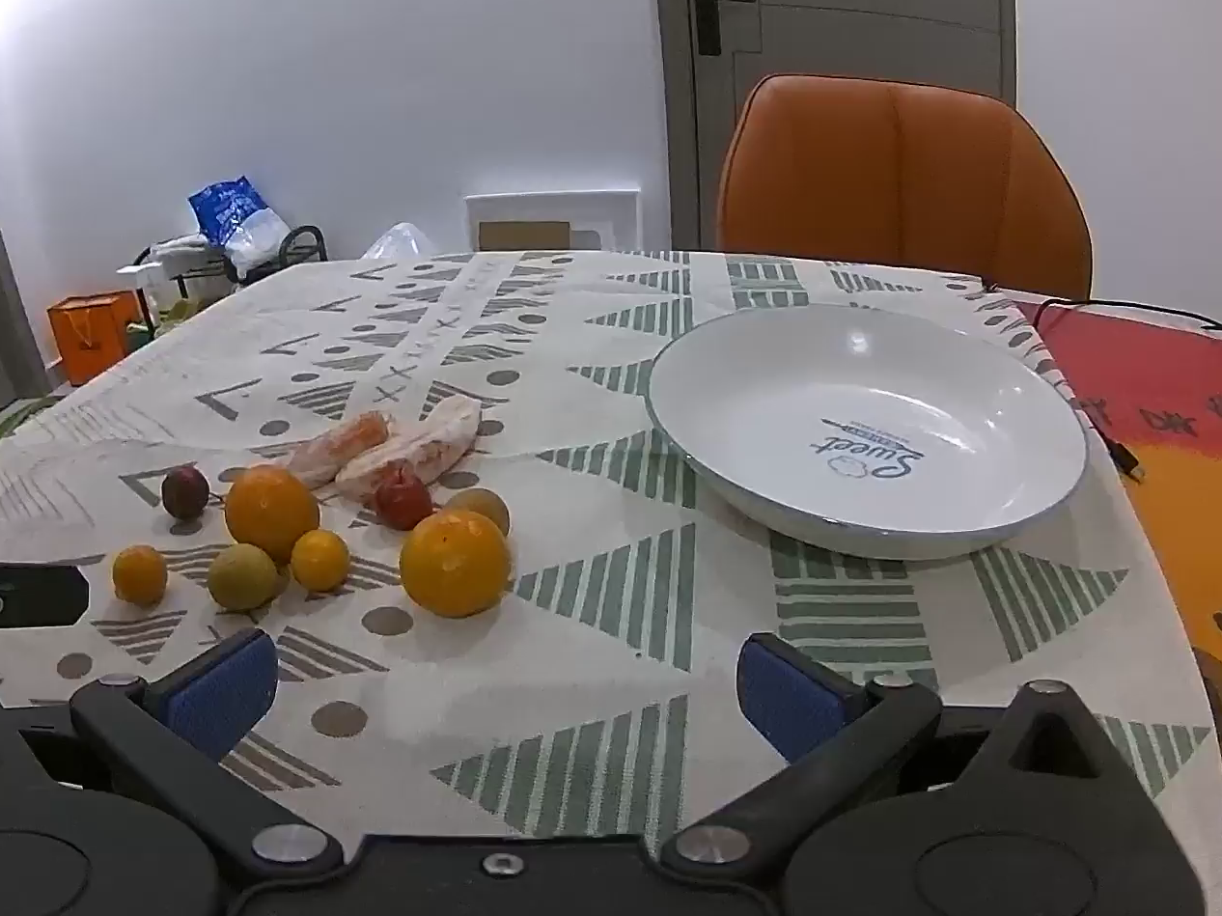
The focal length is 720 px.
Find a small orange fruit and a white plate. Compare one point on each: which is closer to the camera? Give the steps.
Small orange fruit: pixel (270, 508), depth ≈ 28.0 cm
White plate: pixel (876, 433), depth ≈ 31.9 cm
Compare the depths: 28.0 < 31.9
Closer: small orange fruit
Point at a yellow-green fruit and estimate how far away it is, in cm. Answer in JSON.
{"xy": [243, 577], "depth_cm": 26.5}
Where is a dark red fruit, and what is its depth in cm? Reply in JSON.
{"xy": [184, 490], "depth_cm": 32.7}
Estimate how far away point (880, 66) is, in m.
1.337
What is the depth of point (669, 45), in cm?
147.8
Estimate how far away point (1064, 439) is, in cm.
24.7
